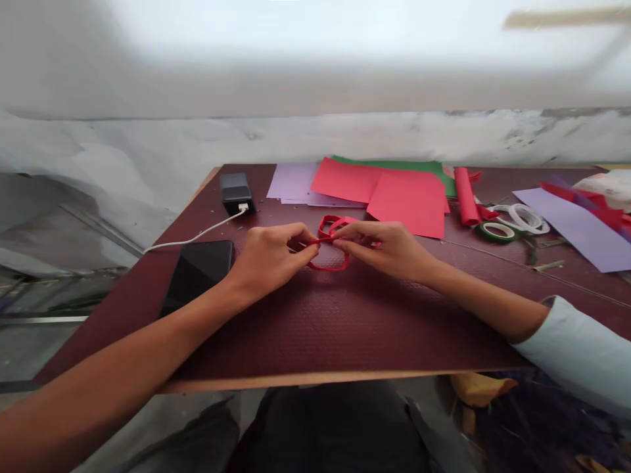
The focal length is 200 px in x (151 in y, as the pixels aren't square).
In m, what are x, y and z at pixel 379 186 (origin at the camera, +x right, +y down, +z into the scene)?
(0.144, -0.150, 0.459)

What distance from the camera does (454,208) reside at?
17.22 inches

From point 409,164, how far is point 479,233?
0.340 metres

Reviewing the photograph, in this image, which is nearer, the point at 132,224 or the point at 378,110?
the point at 378,110

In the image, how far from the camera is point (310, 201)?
443mm

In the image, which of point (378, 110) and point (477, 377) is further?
point (477, 377)

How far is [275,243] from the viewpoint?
21.0cm

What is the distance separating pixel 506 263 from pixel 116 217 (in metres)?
1.200

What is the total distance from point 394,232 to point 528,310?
16.5 cm

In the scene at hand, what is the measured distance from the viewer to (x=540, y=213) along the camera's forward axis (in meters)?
0.418

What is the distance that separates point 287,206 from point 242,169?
24.7cm

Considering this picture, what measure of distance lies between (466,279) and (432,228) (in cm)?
18.1

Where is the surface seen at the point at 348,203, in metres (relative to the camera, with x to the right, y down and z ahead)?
(0.071, -0.095, 0.441)

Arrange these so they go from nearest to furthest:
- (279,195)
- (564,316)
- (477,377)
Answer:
1. (564,316)
2. (279,195)
3. (477,377)

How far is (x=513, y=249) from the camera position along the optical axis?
0.356 meters

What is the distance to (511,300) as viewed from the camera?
20.7cm

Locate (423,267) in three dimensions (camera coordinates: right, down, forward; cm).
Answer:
(12.0, 4.6, 22.5)

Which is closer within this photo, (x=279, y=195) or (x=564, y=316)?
(x=564, y=316)

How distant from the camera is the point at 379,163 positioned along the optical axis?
0.601 meters

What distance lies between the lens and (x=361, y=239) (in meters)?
0.298

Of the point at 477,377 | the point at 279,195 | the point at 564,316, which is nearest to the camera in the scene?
the point at 564,316

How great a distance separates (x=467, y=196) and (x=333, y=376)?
18.97 inches

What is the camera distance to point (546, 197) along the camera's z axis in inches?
17.69
